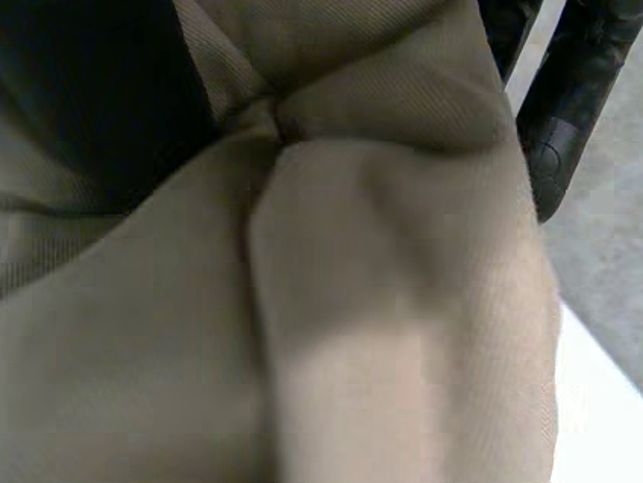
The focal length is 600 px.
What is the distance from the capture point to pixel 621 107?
1.836 ft

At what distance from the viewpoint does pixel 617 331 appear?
55.3 cm

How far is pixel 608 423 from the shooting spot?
388 millimetres

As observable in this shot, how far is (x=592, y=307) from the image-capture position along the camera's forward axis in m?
0.57

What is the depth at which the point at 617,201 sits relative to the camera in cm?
55.8

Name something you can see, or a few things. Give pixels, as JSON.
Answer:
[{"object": "garment", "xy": [363, 351]}]

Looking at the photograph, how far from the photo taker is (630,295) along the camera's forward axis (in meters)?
0.55

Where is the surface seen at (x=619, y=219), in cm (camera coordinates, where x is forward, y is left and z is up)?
(55.6, -28.3, 2.1)

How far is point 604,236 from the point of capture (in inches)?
22.17

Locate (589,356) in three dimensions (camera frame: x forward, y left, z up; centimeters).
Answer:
(49.1, -22.2, -9.5)

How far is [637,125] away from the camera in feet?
1.81

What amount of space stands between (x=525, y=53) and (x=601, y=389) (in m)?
0.35
